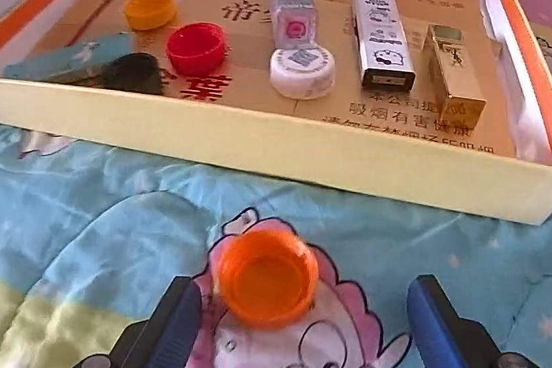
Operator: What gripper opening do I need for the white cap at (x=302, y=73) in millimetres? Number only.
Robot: 29
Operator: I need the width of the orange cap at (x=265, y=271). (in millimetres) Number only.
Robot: 32
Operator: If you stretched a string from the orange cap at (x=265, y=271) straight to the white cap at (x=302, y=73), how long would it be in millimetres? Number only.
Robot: 92
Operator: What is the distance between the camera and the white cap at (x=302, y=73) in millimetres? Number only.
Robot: 179
